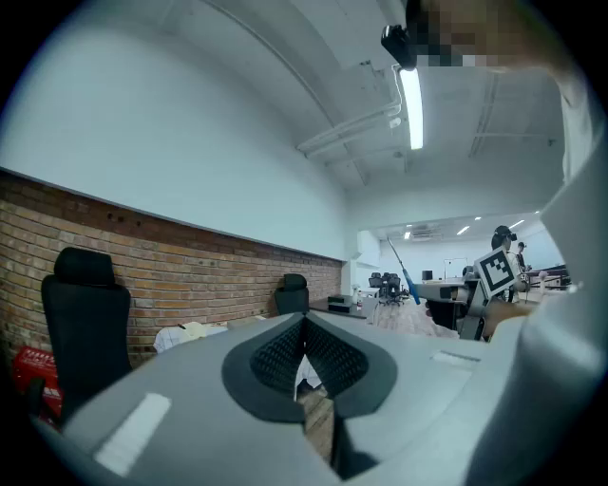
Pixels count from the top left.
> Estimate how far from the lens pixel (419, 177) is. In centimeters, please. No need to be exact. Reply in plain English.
Pixel (419, 177) has a depth from the camera of 231 centimeters.
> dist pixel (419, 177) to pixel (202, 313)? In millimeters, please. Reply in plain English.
The straight-line distance between pixel (419, 177) and pixel (202, 313) is 3884 millimeters.
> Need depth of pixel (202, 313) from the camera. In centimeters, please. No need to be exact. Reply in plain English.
The distance between the lens and pixel (202, 313) is 82 centimeters.
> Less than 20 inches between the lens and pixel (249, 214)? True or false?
false
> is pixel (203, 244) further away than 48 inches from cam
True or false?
false
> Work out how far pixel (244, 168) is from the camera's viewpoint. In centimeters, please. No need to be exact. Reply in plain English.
The depth of pixel (244, 168) is 105 centimeters.
